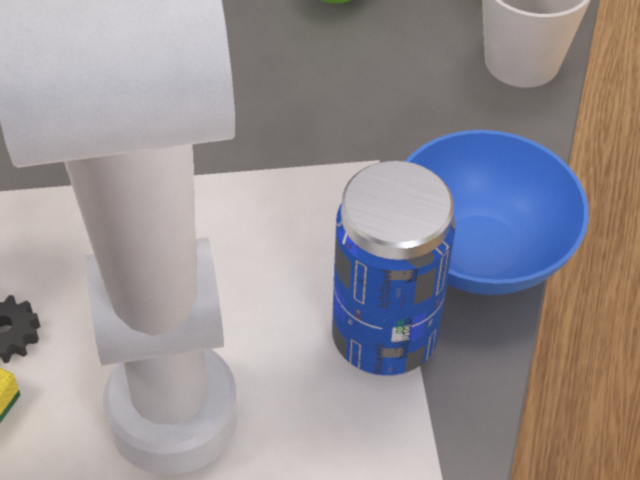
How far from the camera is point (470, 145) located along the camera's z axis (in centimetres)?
88.9

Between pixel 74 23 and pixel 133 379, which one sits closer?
pixel 74 23

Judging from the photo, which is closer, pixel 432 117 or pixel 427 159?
pixel 427 159

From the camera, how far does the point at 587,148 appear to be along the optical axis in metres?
2.126

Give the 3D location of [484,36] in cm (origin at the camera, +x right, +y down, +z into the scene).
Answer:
(12.6, -15.6, 97.2)

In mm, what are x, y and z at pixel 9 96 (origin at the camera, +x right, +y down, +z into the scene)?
(-87, -40, 356)

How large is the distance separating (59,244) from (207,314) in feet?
0.809

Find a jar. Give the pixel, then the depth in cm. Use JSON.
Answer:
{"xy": [391, 266], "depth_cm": 72.2}

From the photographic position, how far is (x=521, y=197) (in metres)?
0.894

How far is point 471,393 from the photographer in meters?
0.812

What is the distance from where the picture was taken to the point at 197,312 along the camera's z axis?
667 mm

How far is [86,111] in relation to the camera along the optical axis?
1.192ft

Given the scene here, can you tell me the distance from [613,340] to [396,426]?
45.79 inches

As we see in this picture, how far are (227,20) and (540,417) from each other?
0.979 metres

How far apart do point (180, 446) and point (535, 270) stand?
27.3cm

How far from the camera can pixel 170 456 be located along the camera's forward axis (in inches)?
29.56

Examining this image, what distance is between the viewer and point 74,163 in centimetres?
43.1

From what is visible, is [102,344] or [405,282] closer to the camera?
[102,344]
